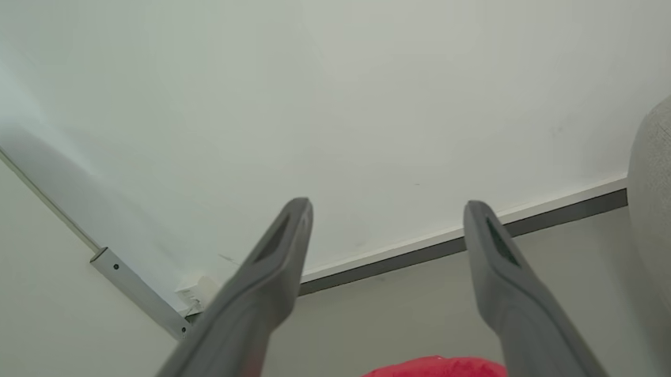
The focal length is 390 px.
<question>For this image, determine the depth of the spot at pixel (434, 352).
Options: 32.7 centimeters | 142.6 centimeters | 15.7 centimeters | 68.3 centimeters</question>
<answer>68.3 centimeters</answer>
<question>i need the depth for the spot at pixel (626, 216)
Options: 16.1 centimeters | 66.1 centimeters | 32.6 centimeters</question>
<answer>66.1 centimeters</answer>
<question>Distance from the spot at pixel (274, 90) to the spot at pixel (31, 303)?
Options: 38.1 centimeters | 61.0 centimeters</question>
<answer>61.0 centimeters</answer>
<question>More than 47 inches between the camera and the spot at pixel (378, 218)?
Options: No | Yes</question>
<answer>No</answer>
